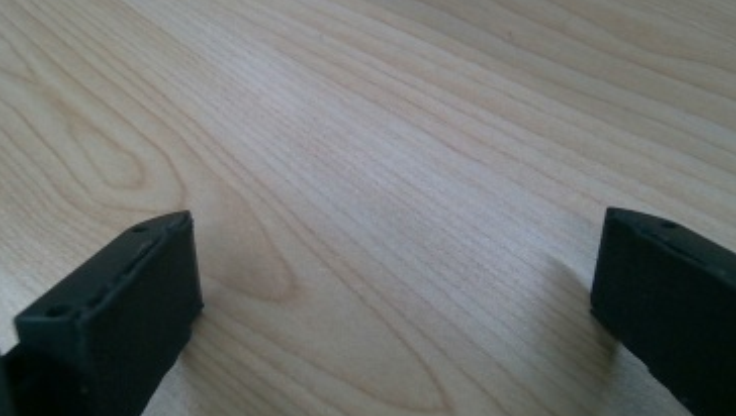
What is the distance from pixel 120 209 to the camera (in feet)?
0.353

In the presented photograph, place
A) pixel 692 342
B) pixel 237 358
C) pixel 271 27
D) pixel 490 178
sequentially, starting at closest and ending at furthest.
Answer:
1. pixel 692 342
2. pixel 237 358
3. pixel 490 178
4. pixel 271 27

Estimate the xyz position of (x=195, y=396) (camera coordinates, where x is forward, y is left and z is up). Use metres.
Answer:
(0.090, 0.036, -0.039)

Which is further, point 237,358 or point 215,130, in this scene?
point 215,130

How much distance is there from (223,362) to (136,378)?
3.1 centimetres

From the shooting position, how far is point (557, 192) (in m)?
0.113

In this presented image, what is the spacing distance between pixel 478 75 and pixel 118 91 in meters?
0.105

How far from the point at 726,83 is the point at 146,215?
0.167m

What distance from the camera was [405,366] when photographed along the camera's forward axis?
0.094m

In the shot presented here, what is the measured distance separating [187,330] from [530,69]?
11.6cm

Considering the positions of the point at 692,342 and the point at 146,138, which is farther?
the point at 146,138

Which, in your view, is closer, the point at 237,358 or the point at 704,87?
the point at 237,358

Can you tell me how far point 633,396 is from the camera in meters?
0.093

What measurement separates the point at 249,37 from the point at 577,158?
102mm

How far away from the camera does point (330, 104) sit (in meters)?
0.124

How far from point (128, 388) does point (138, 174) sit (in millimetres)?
66

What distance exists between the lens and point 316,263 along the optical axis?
0.103m

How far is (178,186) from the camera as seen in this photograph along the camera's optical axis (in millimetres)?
111

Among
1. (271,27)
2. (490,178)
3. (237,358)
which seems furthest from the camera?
(271,27)

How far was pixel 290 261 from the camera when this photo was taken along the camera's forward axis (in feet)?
0.340

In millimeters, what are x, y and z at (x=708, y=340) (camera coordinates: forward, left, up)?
(64, -48, -19)

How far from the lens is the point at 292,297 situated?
0.328 ft

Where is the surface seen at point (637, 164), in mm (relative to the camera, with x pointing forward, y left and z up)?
(118, -72, 12)
